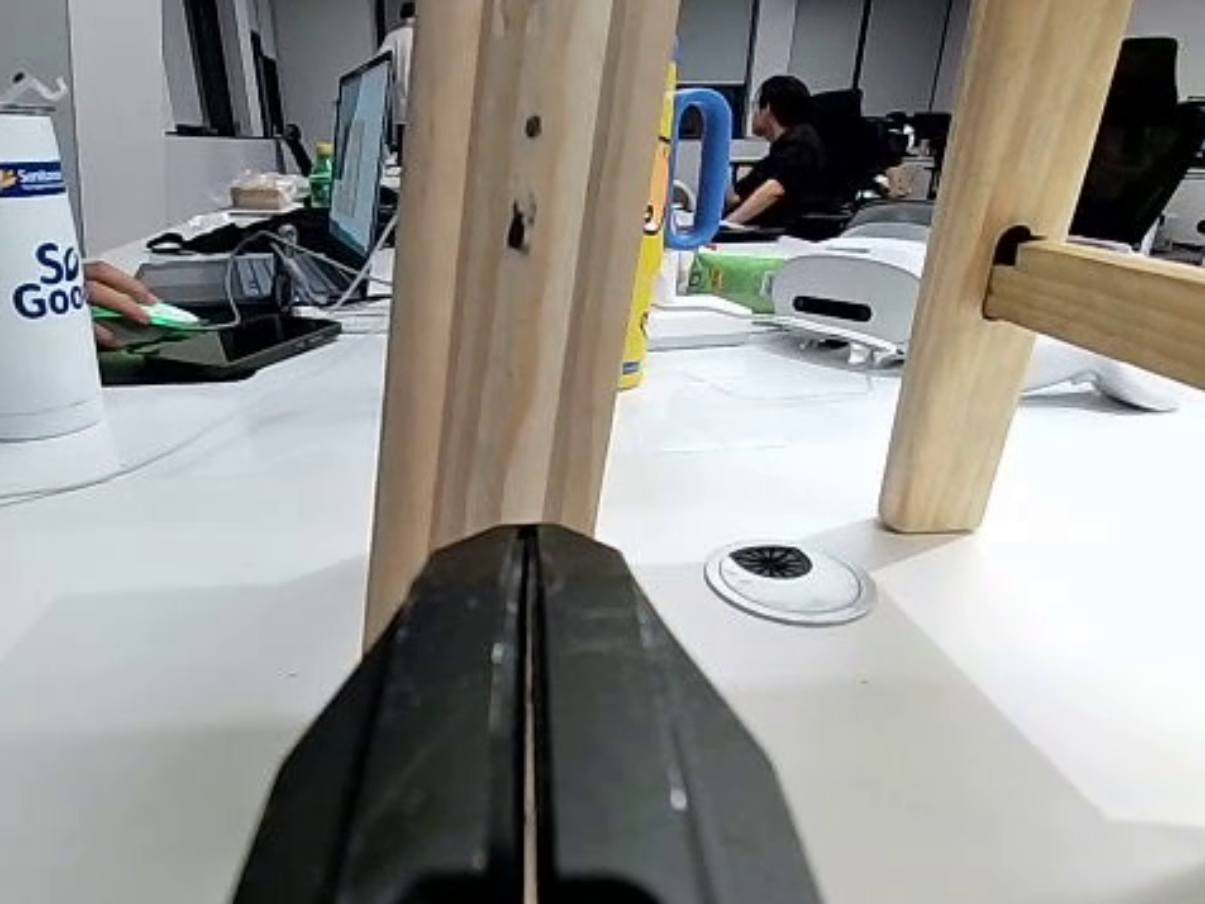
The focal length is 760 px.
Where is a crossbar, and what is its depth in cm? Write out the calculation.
Pixel: (1135, 315)
Edge pixels: (1127, 362), (1160, 262)
Size in pixels = sqrt((1160 - 1127)**2 + (362 - 262)**2) = 105 px
True size ~ 2.6 cm
Depth = focal length * true size / size in pixels = 760 * 2.6 / 105 = 18.8 cm
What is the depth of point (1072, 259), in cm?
22.7
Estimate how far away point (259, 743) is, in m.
0.20
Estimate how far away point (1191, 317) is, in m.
0.19
